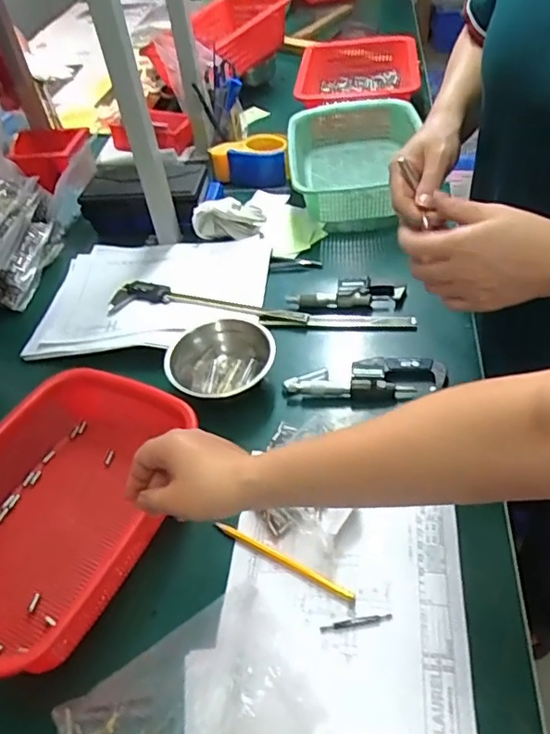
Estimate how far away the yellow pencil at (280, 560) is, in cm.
54.0
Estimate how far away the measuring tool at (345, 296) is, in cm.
76.9
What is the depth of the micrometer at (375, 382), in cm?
66.8
